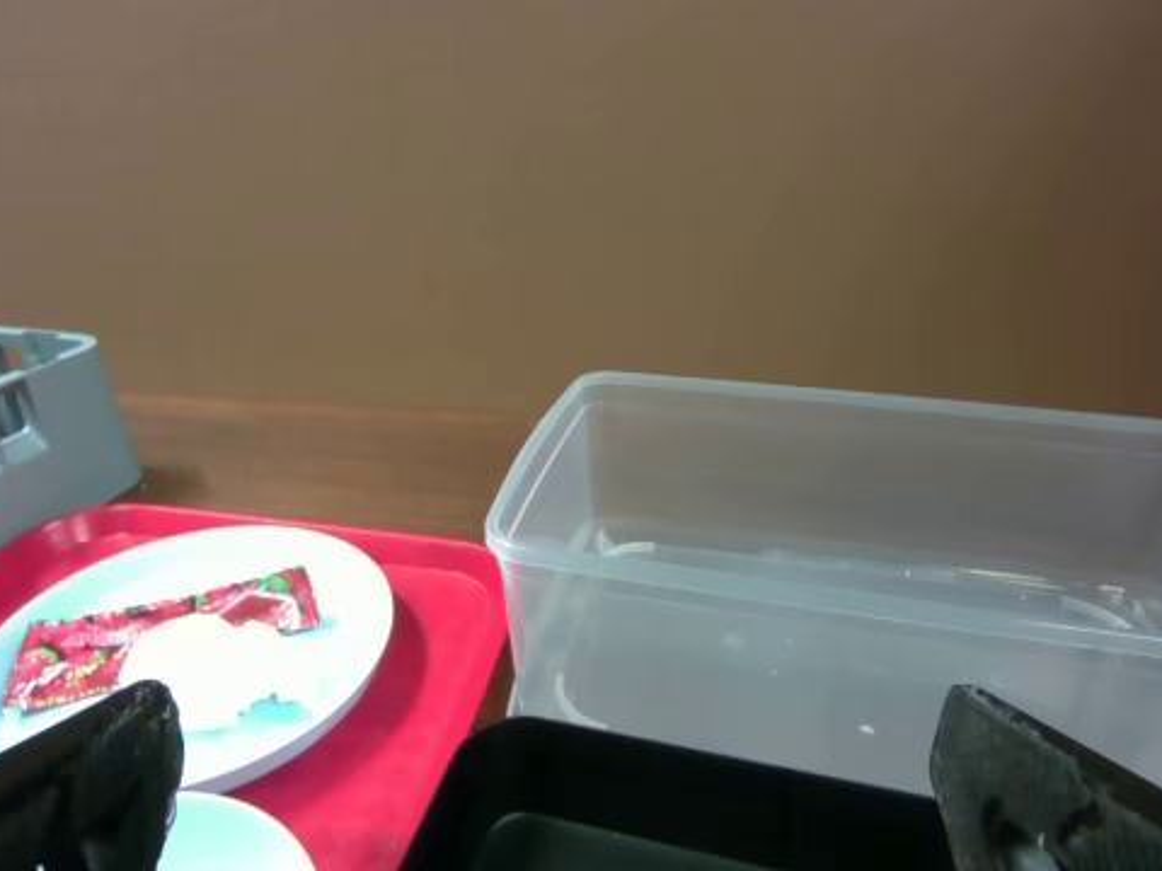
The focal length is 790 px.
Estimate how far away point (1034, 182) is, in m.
0.500
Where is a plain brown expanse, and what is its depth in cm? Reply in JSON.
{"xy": [388, 204], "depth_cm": 58.2}
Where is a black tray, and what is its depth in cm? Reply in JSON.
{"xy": [567, 797], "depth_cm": 29.0}
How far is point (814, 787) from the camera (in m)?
0.262
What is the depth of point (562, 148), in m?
0.543
